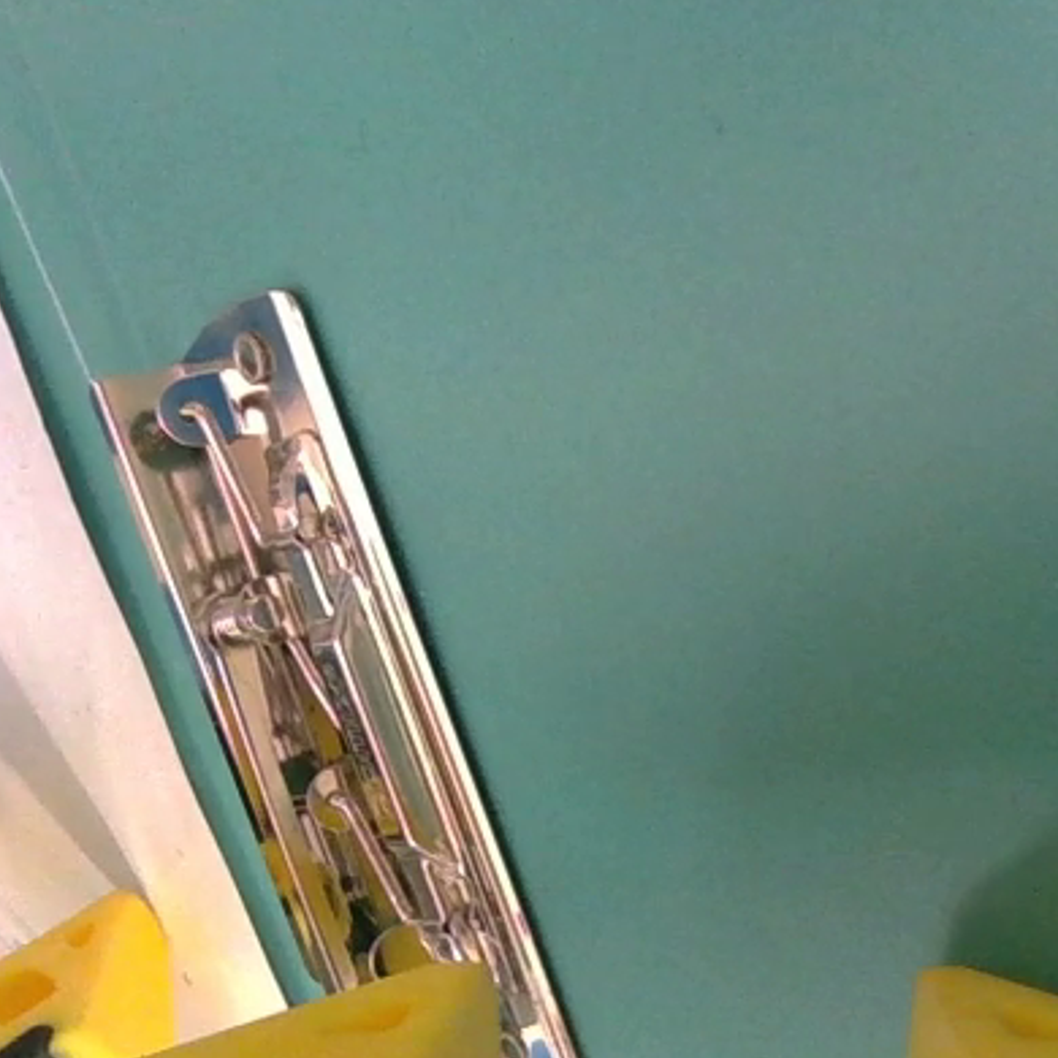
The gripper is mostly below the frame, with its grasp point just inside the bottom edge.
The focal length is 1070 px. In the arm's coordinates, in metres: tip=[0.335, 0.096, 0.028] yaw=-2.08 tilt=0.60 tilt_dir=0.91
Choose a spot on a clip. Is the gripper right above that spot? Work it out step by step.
Clip: at (329, 690)
Where the gripper would land: (765, 953)
Error right in the image: about -0.057 m
Error up in the image: about 0.014 m
Image right, in the arm's axes = (cos(yaw), sin(yaw)) = (cos(-2.08), sin(-2.08)) = (-0.487, -0.873)
Image up, in the arm's axes = (-sin(yaw), cos(yaw)) = (0.873, -0.487)
Move = error right * image right + error up * image up = -0.057 * (-0.487, -0.873) + 0.014 * (0.873, -0.487) = (0.040, 0.043) m
Target = tip + move = (0.335, 0.096) + (0.040, 0.043) = (0.375, 0.139) m
Distance to move = sqrt(0.040^2 + 0.043^2) = 0.059 m
Lined up (within 0.02 m)? 0.059 >= 0.02, so no
